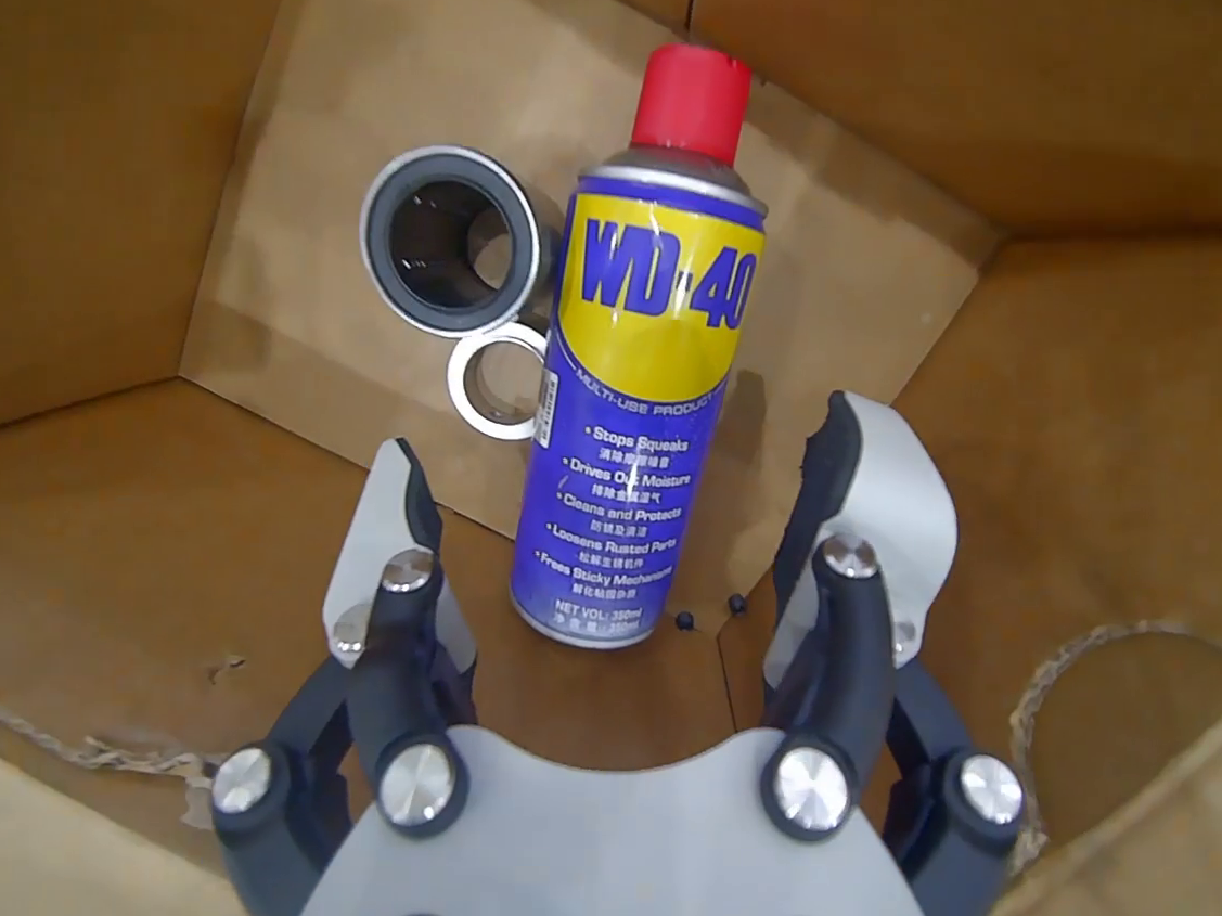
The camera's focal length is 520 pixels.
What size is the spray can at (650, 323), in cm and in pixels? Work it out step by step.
Real span ~ 19.2 cm
Endpoints: (598, 647), (695, 47)
Apparent span = sqrt((695 - 598)**2 + (647 - 47)**2) = 608 px
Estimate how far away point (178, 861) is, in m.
0.10
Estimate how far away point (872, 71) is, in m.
0.14
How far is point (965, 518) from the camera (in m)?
0.15
